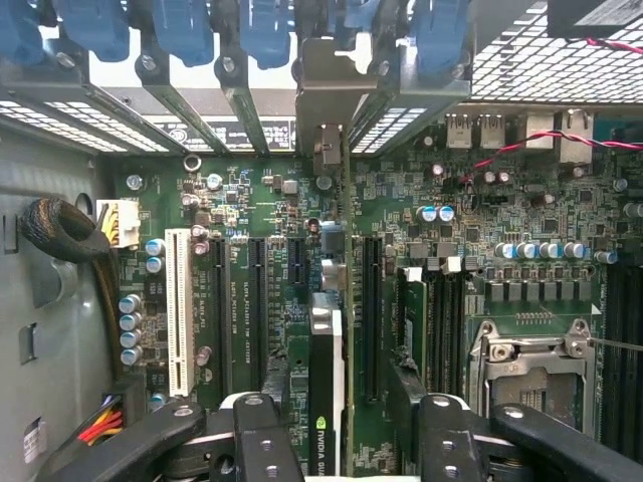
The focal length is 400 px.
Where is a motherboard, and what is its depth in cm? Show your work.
Location: (465, 271)
Edge pixels: (123, 316), (605, 300)
Size in the image = sqrt((605 - 123)^2 + (316 - 300)^2) = 482 px
True size: about 27.0 cm
Distance from the camera = focal length * true size / size in the image = 400 * 27.0 / 482 = 22.4 cm
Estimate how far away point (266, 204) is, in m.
0.213
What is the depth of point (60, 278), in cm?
16.8
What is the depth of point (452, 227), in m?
0.220
